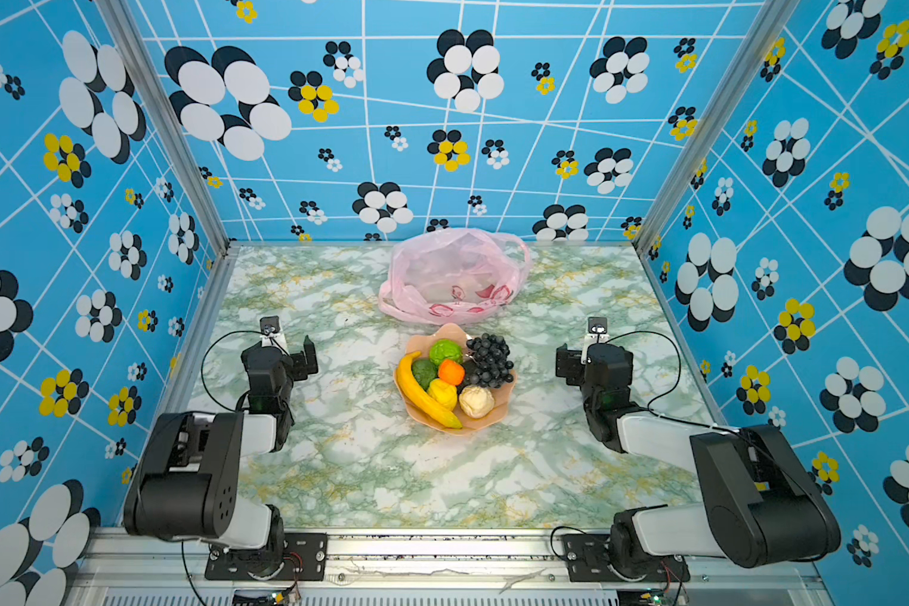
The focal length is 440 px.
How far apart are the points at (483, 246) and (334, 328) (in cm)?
41.3
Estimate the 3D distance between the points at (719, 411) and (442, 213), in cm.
78.6
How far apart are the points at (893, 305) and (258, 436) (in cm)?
94.1
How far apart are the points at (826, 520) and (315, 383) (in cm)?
81.1
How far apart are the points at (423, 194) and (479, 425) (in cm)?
59.9
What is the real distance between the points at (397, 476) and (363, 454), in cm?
7.9
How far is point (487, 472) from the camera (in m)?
0.846
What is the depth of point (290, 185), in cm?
112.3
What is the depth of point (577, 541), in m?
0.761
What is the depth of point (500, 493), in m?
0.822
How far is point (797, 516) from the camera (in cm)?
43.2
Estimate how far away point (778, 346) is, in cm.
81.7
